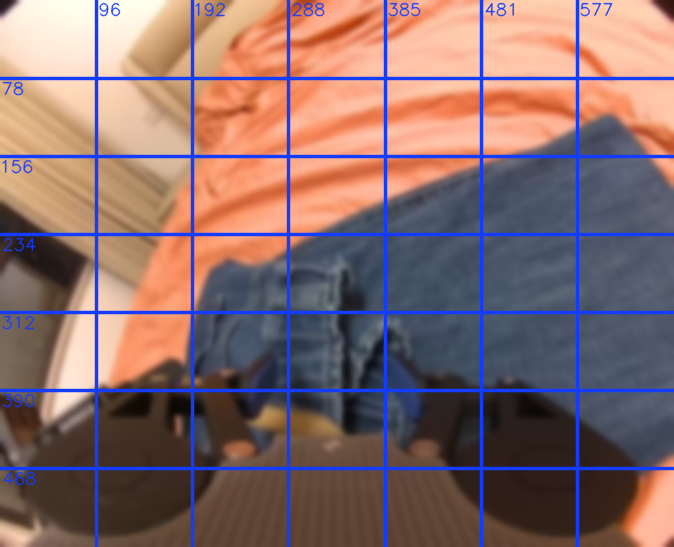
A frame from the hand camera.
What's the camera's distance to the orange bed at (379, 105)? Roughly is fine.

About 0.36 meters

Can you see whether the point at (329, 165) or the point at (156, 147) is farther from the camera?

The point at (156, 147)

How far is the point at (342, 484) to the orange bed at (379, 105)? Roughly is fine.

About 0.42 meters

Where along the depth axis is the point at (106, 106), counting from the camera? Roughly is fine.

About 1.20 meters

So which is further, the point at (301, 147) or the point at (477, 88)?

The point at (301, 147)

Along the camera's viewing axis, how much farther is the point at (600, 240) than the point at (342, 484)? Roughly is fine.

About 0.10 meters

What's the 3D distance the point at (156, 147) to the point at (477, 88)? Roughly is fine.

About 1.83 meters

